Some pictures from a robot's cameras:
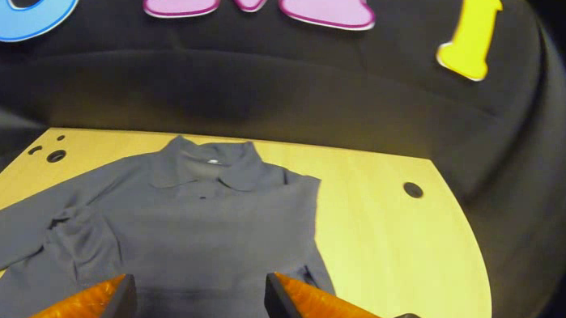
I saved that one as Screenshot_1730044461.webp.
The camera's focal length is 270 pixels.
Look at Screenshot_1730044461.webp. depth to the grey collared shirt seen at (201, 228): 14.5 inches
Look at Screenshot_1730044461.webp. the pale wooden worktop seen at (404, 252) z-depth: 15.8 inches
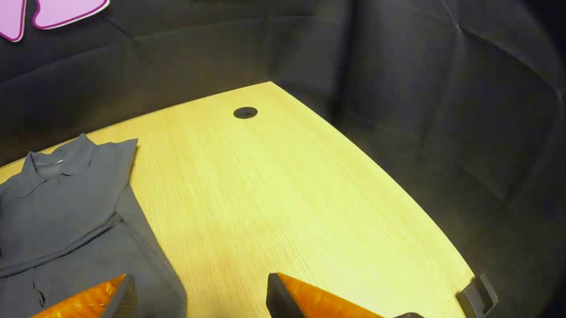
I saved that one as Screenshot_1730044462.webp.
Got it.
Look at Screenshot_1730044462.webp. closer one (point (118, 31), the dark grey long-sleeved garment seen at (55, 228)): The dark grey long-sleeved garment seen at (55, 228)
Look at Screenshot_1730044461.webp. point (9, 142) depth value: 18.1 inches
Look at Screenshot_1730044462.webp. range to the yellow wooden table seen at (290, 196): 14.7 inches
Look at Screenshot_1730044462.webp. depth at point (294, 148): 18.2 inches
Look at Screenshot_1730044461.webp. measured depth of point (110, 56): 14.4 inches
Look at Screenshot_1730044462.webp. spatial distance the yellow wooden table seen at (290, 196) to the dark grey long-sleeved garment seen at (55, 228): 14.9 inches
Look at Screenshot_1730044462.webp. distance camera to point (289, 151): 18.0 inches
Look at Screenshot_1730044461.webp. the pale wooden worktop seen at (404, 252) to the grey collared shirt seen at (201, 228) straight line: 14.1 inches
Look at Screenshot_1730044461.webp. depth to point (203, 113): 20.7 inches
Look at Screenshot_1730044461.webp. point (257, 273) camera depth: 12.6 inches
